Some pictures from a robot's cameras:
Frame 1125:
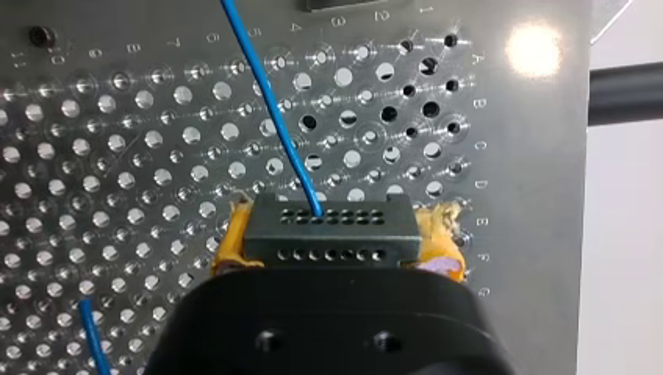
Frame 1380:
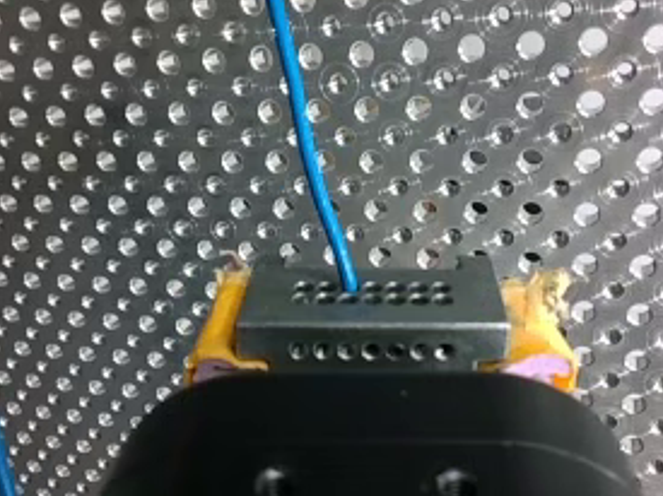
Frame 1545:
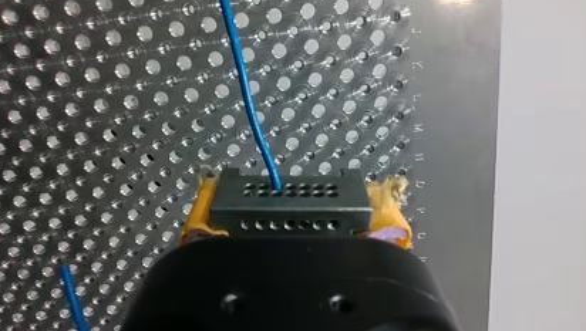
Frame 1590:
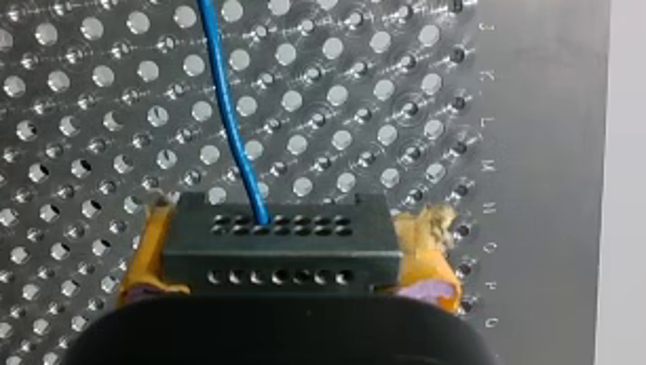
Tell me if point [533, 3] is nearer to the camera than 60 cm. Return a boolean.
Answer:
True
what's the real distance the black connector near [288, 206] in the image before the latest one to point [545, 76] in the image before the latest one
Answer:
23.5 cm
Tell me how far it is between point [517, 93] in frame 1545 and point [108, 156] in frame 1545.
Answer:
27.3 cm
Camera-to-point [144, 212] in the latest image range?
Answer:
29.3 cm
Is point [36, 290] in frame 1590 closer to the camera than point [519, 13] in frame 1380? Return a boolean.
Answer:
False
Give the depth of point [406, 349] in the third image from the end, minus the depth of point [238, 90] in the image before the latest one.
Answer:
-15.8 cm
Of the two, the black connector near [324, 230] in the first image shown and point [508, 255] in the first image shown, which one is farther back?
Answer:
Point [508, 255] in the first image shown
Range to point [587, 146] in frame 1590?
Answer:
28.6 cm
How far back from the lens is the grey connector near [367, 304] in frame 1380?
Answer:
11.8 cm
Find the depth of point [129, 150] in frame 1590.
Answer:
28.2 cm
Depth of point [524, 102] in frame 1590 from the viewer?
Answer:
27.9 cm
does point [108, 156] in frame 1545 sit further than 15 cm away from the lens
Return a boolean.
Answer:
True
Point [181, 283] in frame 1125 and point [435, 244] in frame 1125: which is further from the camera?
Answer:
Point [181, 283] in frame 1125
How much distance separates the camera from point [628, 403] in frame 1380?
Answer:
28.5 cm
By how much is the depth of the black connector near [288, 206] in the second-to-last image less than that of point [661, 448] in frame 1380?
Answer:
17.3 cm
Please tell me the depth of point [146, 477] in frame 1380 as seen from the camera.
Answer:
7.4 cm
